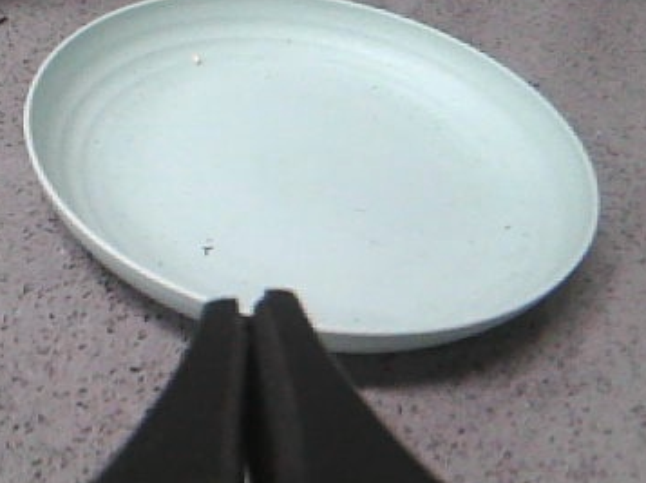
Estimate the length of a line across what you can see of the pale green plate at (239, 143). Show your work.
Physical size ≈ 19.3 cm
Edge pixels: (28, 101), (592, 235)
Apparent size = √((592 − 28)² + (235 − 101)²) = 580 px
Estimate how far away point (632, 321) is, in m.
0.295
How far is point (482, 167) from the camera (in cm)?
34.7
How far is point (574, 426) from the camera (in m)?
0.256
